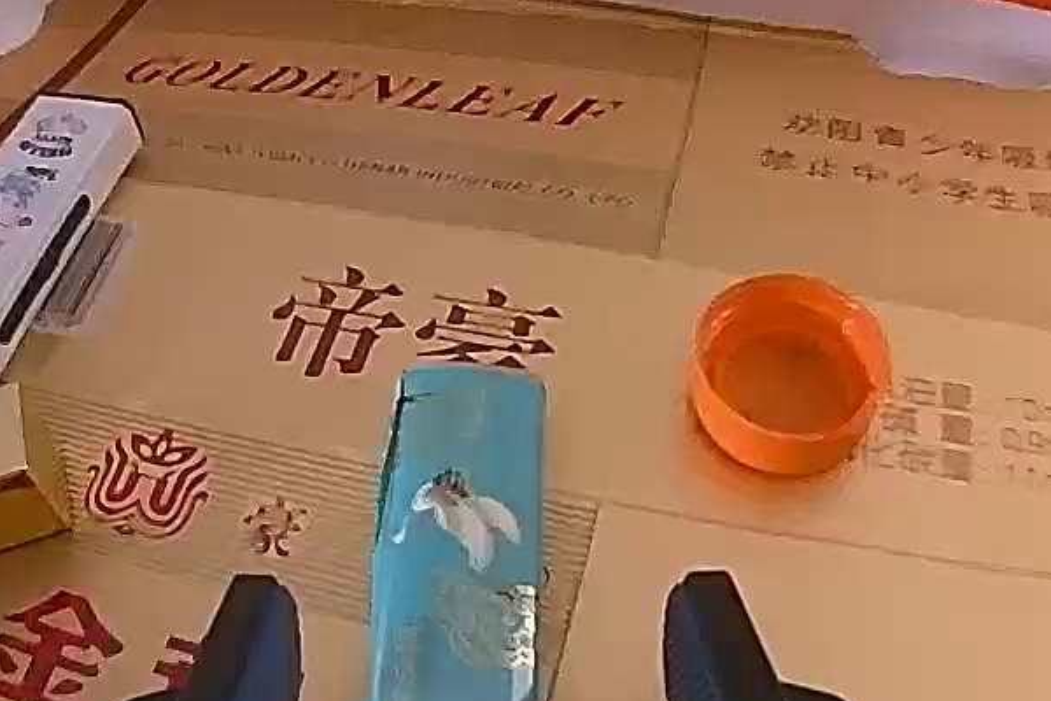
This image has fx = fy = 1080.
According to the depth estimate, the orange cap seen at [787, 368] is 0.166 m from the camera.
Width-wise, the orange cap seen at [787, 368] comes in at 0.030 m.
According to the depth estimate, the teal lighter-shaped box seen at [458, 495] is 0.146 m from the camera.
